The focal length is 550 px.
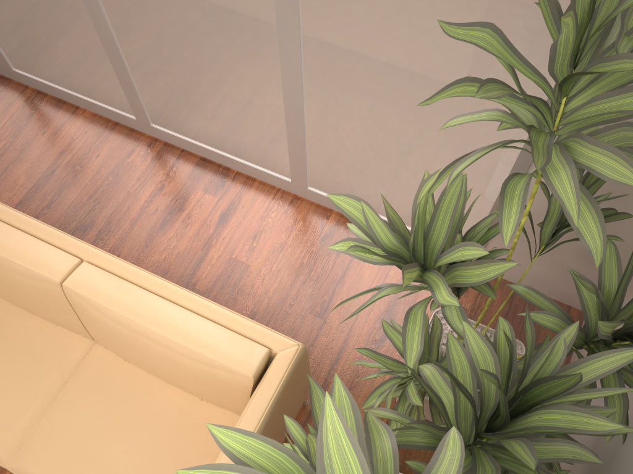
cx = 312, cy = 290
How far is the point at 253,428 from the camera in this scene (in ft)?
5.85

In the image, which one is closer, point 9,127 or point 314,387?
point 314,387

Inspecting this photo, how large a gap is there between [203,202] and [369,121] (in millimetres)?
1190

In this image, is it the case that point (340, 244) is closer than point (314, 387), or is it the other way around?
point (314, 387)

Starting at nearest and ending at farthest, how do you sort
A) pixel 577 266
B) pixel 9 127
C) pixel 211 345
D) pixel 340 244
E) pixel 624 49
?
pixel 624 49, pixel 340 244, pixel 211 345, pixel 577 266, pixel 9 127

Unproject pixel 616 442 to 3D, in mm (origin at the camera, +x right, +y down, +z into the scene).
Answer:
(1002, 503, 1798)

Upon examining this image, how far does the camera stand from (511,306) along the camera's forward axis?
2798 millimetres

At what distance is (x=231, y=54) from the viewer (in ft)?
7.68

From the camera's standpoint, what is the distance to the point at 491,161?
2.17 meters

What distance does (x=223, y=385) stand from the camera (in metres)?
1.94

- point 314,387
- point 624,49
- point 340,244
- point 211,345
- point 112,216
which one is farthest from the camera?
point 112,216

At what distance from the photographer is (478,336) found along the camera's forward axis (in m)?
1.32

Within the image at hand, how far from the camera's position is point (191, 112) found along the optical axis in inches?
113

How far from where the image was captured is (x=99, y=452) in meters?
2.12

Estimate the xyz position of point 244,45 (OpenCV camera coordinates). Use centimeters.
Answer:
(-28, -101, 225)

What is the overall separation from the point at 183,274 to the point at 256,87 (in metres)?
1.04

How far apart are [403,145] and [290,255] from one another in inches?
35.7

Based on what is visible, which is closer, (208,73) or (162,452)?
(162,452)

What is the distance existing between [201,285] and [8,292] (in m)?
0.92

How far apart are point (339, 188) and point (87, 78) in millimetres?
1568

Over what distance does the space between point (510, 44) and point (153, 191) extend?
2.39 meters

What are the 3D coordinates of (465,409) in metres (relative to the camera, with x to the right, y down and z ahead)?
(0.42, 0.33, 1.49)

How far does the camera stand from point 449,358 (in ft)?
4.90
